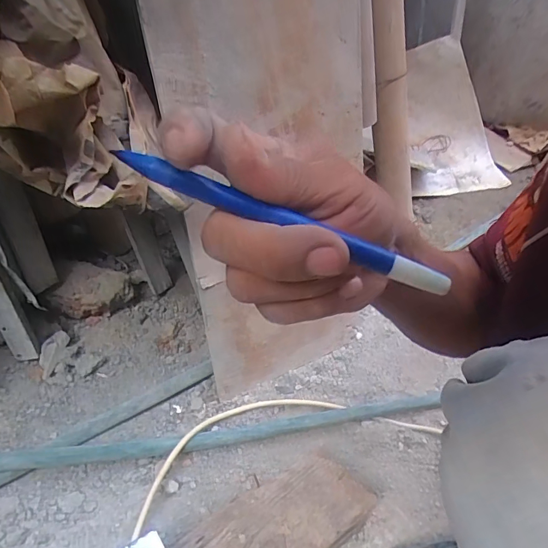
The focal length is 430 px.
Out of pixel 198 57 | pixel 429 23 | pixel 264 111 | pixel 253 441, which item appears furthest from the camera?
pixel 429 23

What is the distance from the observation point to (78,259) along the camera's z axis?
642mm

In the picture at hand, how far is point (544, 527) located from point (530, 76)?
132.3 cm

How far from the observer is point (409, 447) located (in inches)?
22.85

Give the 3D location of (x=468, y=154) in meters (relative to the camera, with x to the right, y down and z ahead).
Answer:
(0.512, -0.314, 1.144)

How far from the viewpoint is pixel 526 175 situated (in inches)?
46.00

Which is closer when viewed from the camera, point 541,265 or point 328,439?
point 541,265

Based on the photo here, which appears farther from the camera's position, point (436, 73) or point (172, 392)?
point (436, 73)

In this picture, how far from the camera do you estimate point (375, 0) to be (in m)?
0.605

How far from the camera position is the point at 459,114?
112.9cm

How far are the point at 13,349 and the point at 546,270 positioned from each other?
22.39 inches

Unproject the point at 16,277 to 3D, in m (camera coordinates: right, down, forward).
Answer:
(-0.303, 0.004, 0.511)

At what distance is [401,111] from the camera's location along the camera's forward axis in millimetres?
787

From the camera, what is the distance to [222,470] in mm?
517

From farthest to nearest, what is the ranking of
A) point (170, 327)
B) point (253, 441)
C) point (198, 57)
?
point (170, 327), point (253, 441), point (198, 57)

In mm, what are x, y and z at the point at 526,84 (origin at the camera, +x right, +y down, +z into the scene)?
(689, -516, 1183)

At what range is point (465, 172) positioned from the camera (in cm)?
111.2

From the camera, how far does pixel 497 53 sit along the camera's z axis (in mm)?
1311

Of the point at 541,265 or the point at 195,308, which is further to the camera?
the point at 195,308

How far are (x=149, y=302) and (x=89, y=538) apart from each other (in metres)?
0.301

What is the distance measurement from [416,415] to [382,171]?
441mm

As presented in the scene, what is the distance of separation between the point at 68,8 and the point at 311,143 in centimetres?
27.3

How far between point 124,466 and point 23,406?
5.73 inches
